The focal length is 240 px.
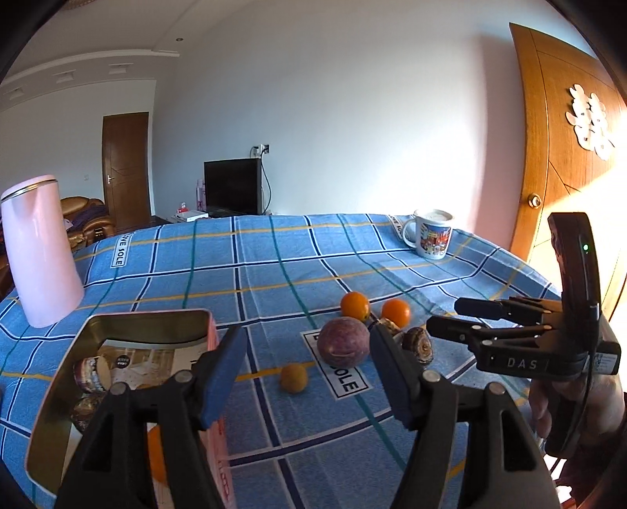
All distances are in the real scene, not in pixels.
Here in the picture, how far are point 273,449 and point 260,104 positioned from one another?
6.683 feet

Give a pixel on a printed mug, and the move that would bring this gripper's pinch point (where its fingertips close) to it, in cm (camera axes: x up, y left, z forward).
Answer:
(430, 233), offset (10.8, -26.5, 32.9)

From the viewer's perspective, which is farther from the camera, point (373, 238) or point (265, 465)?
point (373, 238)

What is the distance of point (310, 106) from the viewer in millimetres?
1317

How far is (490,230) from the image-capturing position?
35.56 inches

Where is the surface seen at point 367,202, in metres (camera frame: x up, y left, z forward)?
(0.382, -0.355, 1.327)

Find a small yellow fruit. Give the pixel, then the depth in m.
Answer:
(292,378), 0.180 m

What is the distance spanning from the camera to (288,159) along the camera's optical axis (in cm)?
156.9

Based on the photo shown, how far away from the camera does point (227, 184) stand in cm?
178.9

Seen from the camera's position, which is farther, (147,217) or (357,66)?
(147,217)

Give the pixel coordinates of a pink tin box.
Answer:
(53, 417)

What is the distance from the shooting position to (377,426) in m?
0.153

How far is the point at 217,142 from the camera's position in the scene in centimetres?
200.4

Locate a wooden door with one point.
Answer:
(569, 157)

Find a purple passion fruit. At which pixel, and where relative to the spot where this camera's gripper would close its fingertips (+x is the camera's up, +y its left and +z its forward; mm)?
(343, 341), offset (-28, -31, 64)

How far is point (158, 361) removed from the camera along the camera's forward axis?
0.195 m

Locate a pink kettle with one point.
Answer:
[37, 251]

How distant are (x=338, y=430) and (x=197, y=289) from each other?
0.275 meters

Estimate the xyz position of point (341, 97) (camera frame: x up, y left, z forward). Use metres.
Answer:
(1.032, -0.210, 1.171)

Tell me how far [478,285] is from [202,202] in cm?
243.4

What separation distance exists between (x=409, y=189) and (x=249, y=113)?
1.436 metres

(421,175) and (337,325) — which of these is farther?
(421,175)

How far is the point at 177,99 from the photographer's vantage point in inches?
90.61
